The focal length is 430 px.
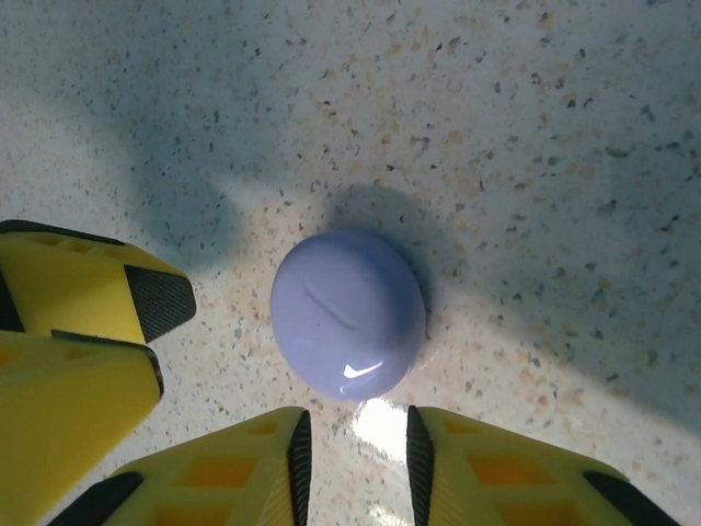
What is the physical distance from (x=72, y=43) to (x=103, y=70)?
0.034 meters

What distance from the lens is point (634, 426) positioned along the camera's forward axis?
0.095m

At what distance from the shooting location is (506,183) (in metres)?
0.104

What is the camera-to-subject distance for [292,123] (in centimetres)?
14.0

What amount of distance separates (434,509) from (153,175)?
179mm

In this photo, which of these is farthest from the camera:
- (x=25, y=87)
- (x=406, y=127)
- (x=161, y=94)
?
(x=25, y=87)

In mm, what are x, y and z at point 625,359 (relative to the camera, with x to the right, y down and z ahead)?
(61, 21, 94)

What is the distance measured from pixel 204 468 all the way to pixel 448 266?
76 mm

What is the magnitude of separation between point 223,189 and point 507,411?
0.407 ft

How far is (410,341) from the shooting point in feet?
0.354

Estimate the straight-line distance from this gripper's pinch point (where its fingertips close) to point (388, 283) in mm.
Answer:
35

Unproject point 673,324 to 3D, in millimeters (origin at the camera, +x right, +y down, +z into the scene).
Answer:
(67, 12, 88)

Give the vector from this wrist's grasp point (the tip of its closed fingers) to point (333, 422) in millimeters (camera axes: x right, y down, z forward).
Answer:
(-8, 19, 55)

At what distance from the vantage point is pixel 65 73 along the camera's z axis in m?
0.226

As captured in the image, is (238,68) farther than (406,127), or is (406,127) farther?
(238,68)

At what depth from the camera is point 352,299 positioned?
0.109 m

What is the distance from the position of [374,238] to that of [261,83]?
0.236ft

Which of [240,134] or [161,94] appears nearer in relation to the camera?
[240,134]

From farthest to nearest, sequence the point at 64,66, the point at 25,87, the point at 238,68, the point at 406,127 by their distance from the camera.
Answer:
the point at 25,87 → the point at 64,66 → the point at 238,68 → the point at 406,127

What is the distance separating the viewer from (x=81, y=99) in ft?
0.722

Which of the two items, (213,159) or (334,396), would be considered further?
(213,159)

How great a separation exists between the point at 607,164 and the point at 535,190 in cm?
1.5

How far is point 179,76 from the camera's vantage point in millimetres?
171

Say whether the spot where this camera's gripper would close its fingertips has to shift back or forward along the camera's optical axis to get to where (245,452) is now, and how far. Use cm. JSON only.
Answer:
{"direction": "back", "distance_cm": 2.4}

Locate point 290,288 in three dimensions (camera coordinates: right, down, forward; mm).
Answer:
(-17, 6, 122)

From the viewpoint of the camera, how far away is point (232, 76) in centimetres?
15.3

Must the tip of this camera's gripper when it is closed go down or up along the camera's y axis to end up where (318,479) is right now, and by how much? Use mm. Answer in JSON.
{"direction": "down", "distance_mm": 43}
